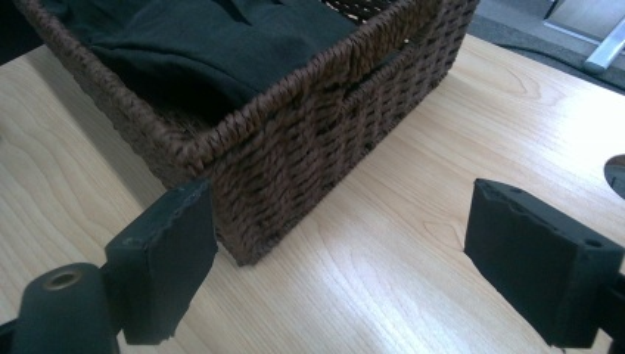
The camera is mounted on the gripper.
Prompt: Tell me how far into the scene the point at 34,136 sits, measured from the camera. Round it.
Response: roughly 0.29 m

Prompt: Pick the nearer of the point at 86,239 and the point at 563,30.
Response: the point at 86,239

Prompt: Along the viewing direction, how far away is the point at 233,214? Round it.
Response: roughly 0.16 m

